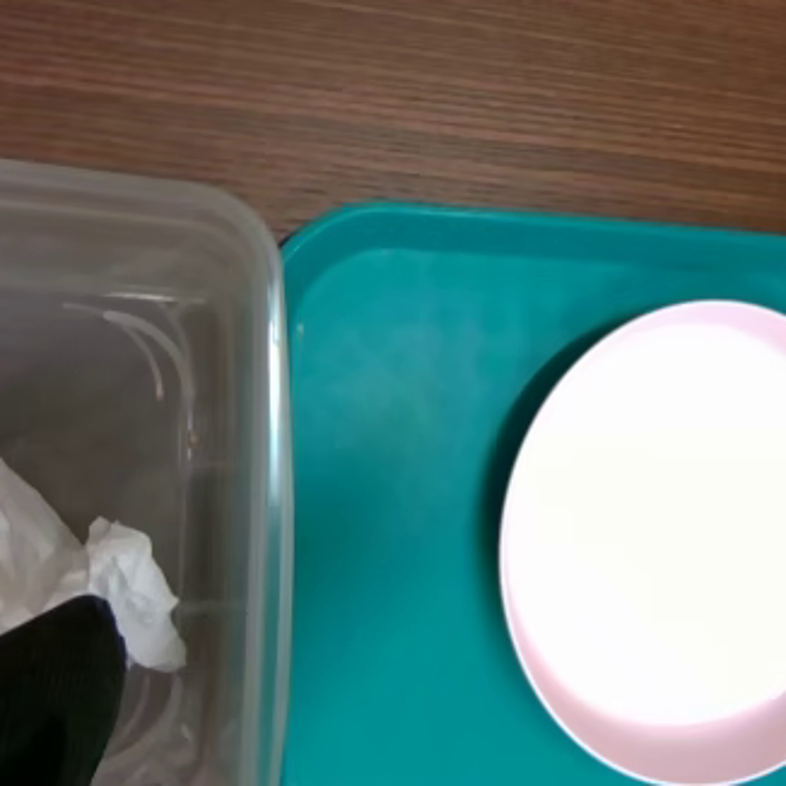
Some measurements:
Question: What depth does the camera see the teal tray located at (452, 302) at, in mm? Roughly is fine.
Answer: About 296 millimeters from the camera.

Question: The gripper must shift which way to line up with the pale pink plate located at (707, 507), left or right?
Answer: Right.

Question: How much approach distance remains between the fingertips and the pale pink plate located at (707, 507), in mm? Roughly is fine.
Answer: Approximately 195 millimeters.

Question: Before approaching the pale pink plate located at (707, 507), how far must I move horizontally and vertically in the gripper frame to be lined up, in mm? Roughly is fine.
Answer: Go 87 millimeters right and 124 millimeters down.

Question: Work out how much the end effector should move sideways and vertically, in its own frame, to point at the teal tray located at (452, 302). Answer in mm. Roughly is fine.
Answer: You'd move 17 millimeters left and 37 millimeters down.

